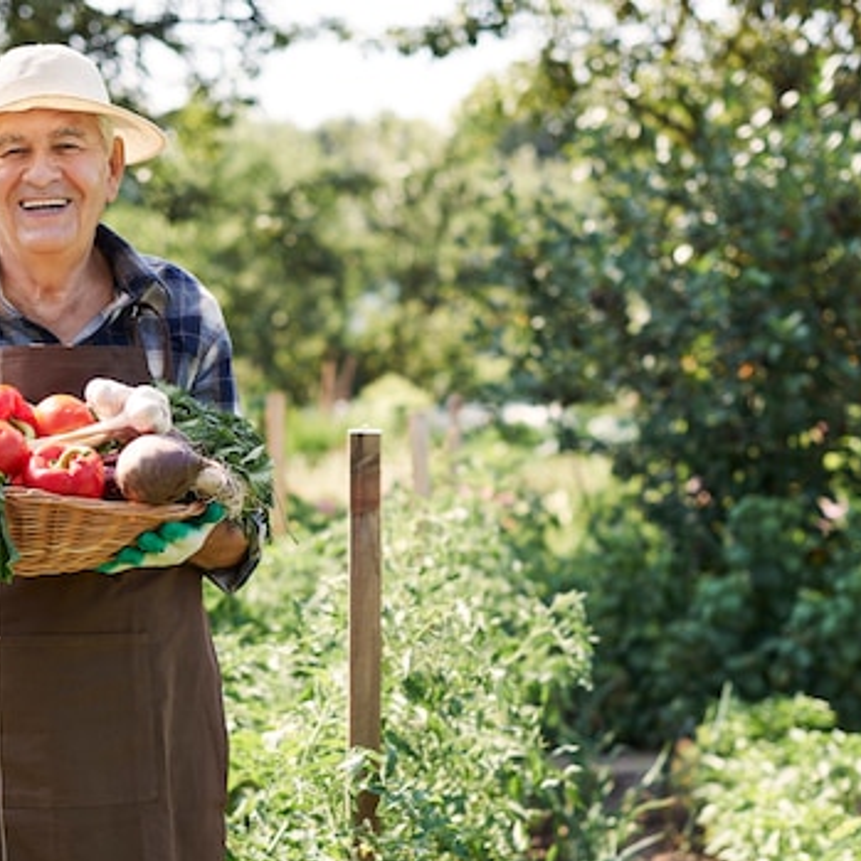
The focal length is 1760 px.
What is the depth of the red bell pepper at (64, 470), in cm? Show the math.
Edges: (26, 464), (106, 477)
Real size ~ 10.0 cm
Size in pixels = sqrt((106 - 26)**2 + (477 - 464)**2) = 81 px
Distance = focal length * real size / size in pixels = 1760 * 10.0 / 81 = 217.3 cm
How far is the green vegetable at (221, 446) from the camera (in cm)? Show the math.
Edges: (165, 386), (270, 526)
Real size ~ 24.4 cm
Size in pixels = sqrt((270 - 165)**2 + (526 - 386)**2) = 175 px
Distance = focal length * real size / size in pixels = 1760 * 24.4 / 175 = 245.4 cm
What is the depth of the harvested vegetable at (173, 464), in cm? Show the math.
Edges: (113, 478), (228, 471)
Real size ~ 14.4 cm
Size in pixels = sqrt((228 - 113)**2 + (478 - 471)**2) = 115 px
Distance = focal length * real size / size in pixels = 1760 * 14.4 / 115 = 220.4 cm
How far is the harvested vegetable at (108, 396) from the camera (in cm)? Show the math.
Edges: (83, 391), (132, 391)
Real size ~ 6.4 cm
Size in pixels = 132 - 83 = 49 px
Distance = focal length * real size / size in pixels = 1760 * 6.4 / 49 = 229.9 cm
